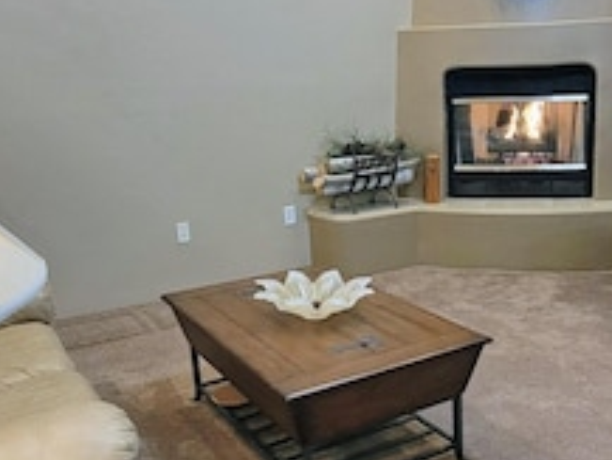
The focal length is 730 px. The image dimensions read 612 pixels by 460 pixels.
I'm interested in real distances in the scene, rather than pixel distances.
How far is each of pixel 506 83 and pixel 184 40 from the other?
1978mm

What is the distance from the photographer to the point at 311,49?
14.6ft

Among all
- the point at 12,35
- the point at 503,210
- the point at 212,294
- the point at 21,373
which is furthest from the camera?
the point at 503,210

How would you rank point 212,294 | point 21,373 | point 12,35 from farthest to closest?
point 12,35 > point 212,294 > point 21,373

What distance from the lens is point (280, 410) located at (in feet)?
6.61

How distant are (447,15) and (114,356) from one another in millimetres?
2855

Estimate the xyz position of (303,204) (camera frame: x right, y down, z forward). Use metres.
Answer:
(0.01, -0.15, 4.58)

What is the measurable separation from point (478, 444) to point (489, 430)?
0.11m

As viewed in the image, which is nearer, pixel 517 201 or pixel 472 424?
pixel 472 424

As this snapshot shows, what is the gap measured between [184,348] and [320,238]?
1.28m

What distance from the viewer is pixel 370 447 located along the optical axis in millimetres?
2456

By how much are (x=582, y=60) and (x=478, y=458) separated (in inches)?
114

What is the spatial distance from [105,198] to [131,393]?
52.2 inches

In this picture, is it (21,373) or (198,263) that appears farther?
(198,263)

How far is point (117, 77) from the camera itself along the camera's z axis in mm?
3980

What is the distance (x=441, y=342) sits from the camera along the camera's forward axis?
2154 millimetres

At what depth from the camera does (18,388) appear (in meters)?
2.07

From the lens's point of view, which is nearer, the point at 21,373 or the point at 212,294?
the point at 21,373

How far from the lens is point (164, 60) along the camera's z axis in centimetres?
408

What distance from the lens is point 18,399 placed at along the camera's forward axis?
1.97 metres

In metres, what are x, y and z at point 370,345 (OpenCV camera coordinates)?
(0.21, 0.35, 2.18)

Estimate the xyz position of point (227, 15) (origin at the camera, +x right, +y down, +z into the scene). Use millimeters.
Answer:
(-406, -1177, 4180)

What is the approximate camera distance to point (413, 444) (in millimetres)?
2453
